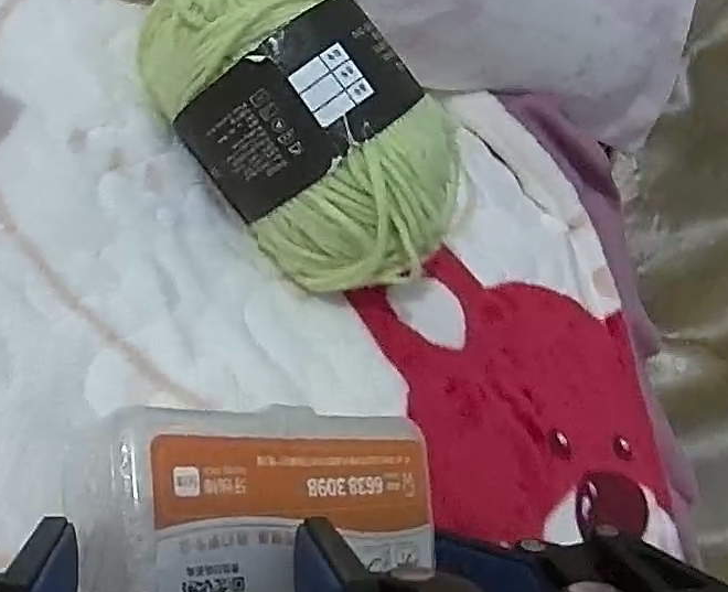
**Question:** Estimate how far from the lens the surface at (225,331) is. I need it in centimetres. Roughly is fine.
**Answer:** It's 22 centimetres away.

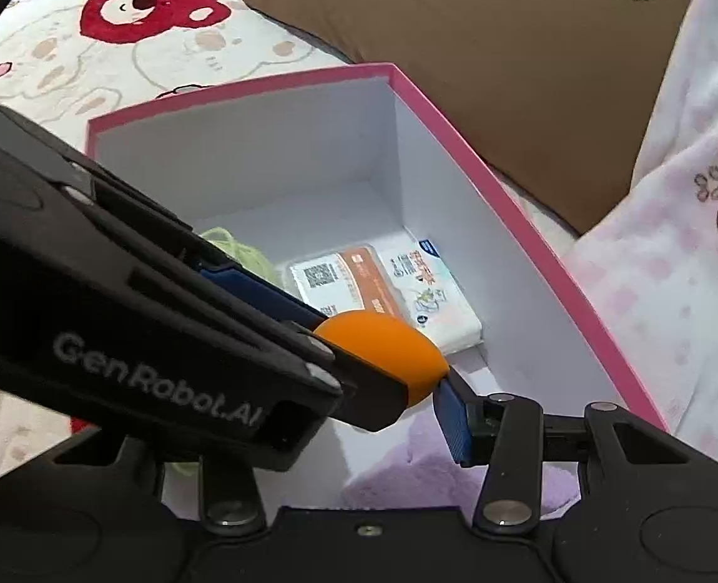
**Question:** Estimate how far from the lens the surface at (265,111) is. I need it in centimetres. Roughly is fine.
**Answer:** It's 27 centimetres away.

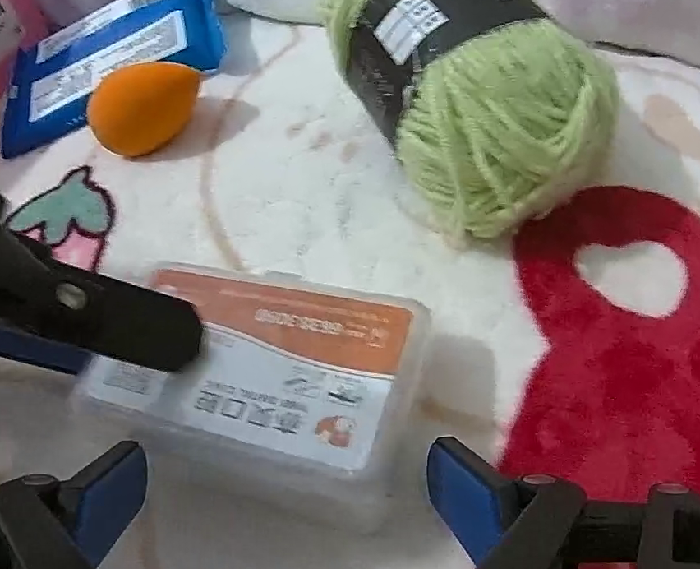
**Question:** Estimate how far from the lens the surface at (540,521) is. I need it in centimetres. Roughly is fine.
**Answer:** It's 8 centimetres away.

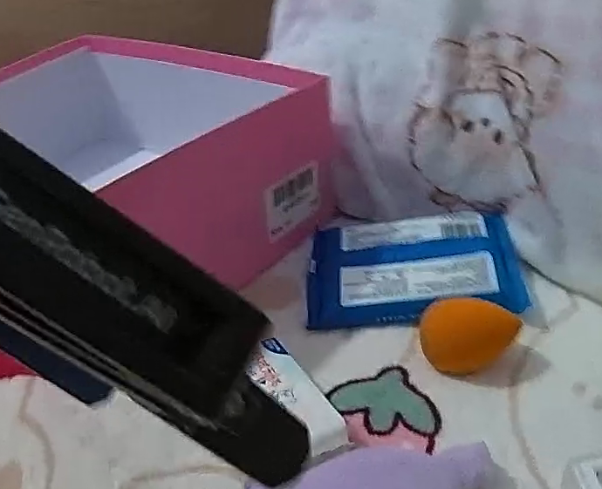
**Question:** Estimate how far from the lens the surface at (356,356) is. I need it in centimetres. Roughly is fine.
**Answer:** It's 34 centimetres away.

